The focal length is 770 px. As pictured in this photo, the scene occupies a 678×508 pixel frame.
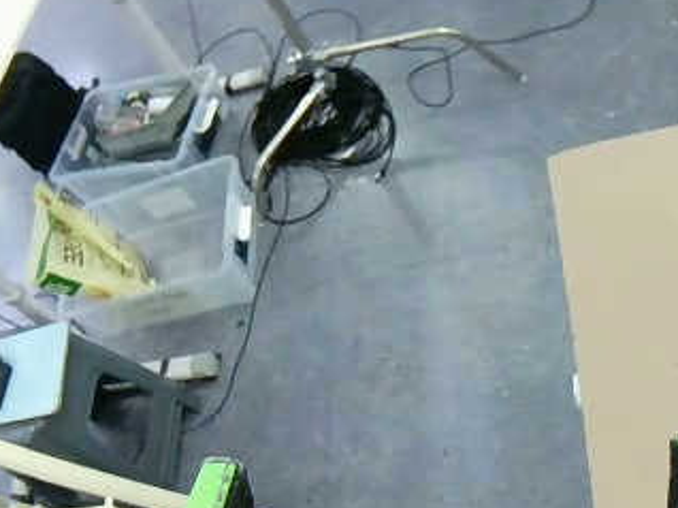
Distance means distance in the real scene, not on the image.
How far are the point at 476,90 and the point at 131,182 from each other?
0.99 m

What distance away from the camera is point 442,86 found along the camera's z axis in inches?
78.90

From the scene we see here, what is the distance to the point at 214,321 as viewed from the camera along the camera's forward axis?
1.90 metres

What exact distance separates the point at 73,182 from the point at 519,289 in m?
1.35

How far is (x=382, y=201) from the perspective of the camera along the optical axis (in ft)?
6.19

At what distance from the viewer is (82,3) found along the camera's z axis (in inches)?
128.16

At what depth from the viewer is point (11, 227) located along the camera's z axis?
2527 mm

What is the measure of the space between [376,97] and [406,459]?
3.276ft

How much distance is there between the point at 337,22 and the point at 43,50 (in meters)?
1.55

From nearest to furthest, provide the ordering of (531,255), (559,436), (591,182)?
(591,182)
(559,436)
(531,255)

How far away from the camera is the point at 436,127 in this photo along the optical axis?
1.94 m

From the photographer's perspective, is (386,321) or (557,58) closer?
(386,321)

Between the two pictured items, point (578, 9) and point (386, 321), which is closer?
point (386, 321)

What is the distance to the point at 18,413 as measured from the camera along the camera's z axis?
4.610ft

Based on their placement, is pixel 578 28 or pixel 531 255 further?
pixel 578 28

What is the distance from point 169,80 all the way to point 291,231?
0.71 metres

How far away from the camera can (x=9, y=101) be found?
225.8cm

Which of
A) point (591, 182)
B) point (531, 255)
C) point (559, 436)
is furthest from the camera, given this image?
point (531, 255)

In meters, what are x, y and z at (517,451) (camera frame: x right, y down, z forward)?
(0.336, 0.379, 1.419)

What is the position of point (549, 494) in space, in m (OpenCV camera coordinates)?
(0.383, 0.448, 1.351)

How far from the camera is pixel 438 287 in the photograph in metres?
1.69

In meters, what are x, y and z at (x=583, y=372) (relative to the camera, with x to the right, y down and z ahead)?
(0.183, 0.090, 0.559)

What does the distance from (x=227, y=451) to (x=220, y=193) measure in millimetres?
670
